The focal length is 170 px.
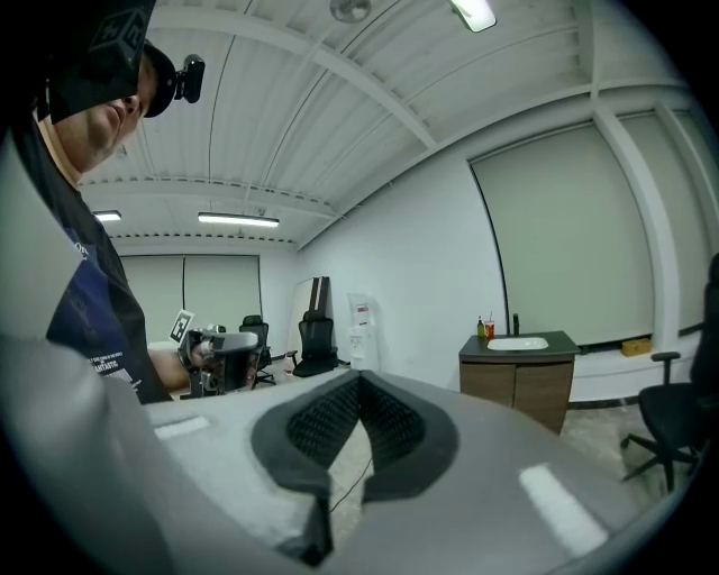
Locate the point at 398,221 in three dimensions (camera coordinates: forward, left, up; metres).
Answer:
(2.018, -0.470, 0.809)

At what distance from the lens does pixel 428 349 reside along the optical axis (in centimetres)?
175.1

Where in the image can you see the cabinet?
(530,388)

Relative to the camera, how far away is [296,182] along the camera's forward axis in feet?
6.57

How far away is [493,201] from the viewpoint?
4.264ft

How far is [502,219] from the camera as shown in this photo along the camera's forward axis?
1259 mm

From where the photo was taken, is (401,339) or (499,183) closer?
(499,183)

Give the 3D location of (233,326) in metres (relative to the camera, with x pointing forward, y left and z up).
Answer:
(3.127, 2.769, -0.868)

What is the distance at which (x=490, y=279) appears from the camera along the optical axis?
128.0 cm

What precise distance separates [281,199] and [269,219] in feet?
1.15

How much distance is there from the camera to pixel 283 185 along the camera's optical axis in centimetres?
200.7

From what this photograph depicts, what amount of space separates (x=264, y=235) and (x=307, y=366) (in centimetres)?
303.7

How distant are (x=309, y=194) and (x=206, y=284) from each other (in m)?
2.87

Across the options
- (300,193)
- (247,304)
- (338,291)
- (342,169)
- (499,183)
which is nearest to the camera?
(499,183)

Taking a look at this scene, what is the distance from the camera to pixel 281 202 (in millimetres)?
2201

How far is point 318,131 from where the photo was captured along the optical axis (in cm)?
129.3

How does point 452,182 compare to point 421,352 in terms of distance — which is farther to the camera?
point 421,352

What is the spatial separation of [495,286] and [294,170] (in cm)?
250.3
